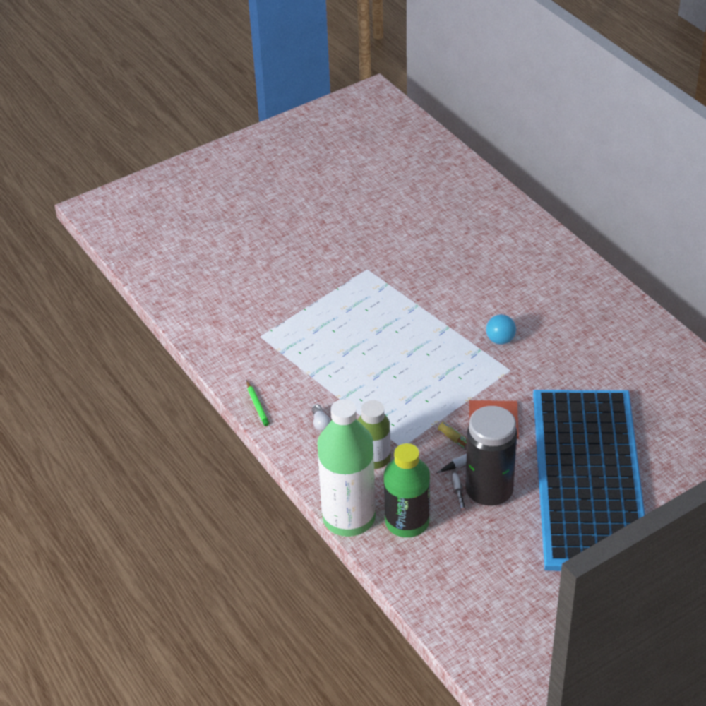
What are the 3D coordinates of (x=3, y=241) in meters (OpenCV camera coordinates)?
(-0.821, -0.263, 3.571)

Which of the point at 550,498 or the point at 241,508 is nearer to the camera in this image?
the point at 550,498

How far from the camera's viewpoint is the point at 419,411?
6.803 ft

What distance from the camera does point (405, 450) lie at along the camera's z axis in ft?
6.073

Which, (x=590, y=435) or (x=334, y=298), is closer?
(x=590, y=435)

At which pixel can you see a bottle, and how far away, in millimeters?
(346, 472), 1837 millimeters

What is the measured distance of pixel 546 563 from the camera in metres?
1.866

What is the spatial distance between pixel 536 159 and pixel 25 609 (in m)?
1.251

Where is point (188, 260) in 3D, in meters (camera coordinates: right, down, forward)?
(-0.251, -0.141, 2.313)

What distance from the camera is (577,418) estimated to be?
80.03 inches

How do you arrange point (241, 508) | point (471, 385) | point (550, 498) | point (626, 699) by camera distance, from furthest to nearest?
point (241, 508)
point (471, 385)
point (550, 498)
point (626, 699)

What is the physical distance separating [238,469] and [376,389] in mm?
990

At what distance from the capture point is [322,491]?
74.39 inches

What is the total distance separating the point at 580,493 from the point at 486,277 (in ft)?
1.459

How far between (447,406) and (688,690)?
557 millimetres

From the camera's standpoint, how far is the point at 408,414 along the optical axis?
2070 mm

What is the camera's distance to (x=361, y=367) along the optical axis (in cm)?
213.7

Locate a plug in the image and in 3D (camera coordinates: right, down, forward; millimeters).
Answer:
(457, 489), at (135, 176, 1960)

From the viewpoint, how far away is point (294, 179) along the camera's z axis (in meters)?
2.446
